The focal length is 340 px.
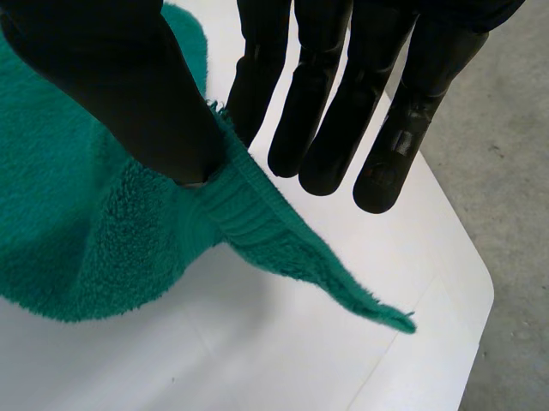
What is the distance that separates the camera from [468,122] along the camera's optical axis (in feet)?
1.86

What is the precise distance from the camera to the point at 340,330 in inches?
13.23

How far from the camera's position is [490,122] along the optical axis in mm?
547

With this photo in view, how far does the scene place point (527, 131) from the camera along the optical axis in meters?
0.52

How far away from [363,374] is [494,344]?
1.621 ft

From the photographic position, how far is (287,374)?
283 mm

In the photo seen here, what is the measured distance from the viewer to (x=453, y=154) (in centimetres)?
59.9

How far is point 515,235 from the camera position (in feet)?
1.89

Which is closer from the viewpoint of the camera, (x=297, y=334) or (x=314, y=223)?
(x=297, y=334)

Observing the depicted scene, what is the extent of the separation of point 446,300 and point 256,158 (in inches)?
13.86

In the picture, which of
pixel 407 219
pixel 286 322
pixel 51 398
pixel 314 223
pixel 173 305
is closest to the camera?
pixel 51 398

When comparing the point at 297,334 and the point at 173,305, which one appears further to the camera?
the point at 297,334

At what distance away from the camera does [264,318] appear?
28.9 centimetres

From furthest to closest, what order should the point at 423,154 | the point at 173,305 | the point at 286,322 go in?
the point at 423,154 → the point at 286,322 → the point at 173,305

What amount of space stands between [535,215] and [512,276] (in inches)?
4.85

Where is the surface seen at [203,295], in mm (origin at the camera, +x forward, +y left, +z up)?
(263, 53, -73)

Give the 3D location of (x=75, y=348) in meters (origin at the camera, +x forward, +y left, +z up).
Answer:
(0.202, 0.118, -0.088)

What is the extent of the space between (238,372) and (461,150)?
0.54 m

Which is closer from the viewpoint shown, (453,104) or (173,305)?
(173,305)

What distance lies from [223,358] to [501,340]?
25.34 inches

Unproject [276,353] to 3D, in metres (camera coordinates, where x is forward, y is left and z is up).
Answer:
(0.284, -0.004, -0.127)

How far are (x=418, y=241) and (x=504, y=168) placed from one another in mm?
214

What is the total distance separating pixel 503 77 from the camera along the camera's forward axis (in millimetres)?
516
